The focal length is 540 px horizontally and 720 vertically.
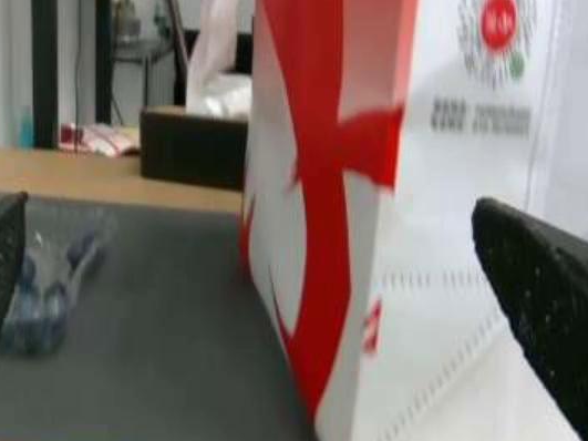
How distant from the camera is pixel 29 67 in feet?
3.553

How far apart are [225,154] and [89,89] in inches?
32.48

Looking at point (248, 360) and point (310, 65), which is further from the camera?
point (248, 360)

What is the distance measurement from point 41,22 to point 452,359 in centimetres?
92.9

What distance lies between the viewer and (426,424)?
0.980 feet

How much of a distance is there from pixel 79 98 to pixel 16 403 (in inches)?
44.24

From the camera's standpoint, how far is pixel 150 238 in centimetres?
58.7

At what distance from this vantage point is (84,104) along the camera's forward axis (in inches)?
55.07

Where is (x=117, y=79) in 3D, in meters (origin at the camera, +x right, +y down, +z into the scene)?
(-0.660, -0.396, 1.923)

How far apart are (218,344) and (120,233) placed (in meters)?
0.224

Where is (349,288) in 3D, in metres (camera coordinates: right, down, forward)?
(0.027, 0.026, 0.287)

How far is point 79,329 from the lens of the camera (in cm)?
40.6

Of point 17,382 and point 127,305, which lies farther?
point 127,305

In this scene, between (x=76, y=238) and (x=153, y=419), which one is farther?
(x=76, y=238)

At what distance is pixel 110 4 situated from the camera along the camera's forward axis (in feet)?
4.663

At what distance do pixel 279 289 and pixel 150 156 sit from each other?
0.467 metres

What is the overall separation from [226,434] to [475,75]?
207 mm

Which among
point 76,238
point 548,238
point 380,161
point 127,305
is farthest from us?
point 76,238

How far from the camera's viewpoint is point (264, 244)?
410 mm

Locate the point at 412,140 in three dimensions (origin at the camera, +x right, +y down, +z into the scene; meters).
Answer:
(0.053, -0.028, 0.261)

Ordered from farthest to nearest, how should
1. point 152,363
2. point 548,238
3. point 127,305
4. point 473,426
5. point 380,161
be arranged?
point 127,305 > point 152,363 > point 473,426 > point 380,161 > point 548,238

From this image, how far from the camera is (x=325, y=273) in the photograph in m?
0.312

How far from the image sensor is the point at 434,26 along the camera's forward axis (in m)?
0.251
